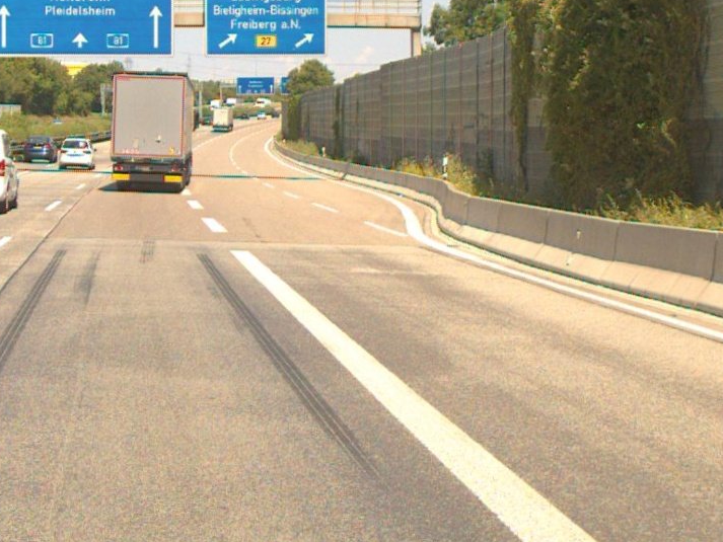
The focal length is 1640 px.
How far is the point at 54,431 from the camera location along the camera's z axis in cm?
897

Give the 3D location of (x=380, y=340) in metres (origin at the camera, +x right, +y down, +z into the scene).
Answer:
(0.15, 0.56, 13.93)

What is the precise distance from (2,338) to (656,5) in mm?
15027

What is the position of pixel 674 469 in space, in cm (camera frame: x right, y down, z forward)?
(156, 95, 856)

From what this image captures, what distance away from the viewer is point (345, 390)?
11043 millimetres

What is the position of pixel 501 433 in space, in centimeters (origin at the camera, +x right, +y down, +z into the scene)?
(78, 86, 944)

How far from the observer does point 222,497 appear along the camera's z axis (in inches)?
292

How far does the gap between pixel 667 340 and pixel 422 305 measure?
345 centimetres

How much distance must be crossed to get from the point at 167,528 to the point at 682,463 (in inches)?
121

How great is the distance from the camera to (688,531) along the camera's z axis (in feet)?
23.5

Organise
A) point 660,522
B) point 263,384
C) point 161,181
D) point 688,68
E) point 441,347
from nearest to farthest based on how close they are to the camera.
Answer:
1. point 660,522
2. point 263,384
3. point 441,347
4. point 688,68
5. point 161,181

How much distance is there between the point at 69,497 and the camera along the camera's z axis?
735 centimetres

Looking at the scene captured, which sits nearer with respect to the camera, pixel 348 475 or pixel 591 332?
pixel 348 475

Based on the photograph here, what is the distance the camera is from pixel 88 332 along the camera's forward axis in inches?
548

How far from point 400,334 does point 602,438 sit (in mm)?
5124

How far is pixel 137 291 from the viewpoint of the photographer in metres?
18.2

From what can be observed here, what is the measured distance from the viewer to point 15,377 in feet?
36.4

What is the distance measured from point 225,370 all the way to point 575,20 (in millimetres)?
17021

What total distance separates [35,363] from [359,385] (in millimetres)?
2463

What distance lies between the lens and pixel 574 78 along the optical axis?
27.4m

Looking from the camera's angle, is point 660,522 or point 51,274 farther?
point 51,274

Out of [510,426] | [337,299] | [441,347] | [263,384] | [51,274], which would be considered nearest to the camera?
[510,426]

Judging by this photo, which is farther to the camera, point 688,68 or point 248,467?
point 688,68
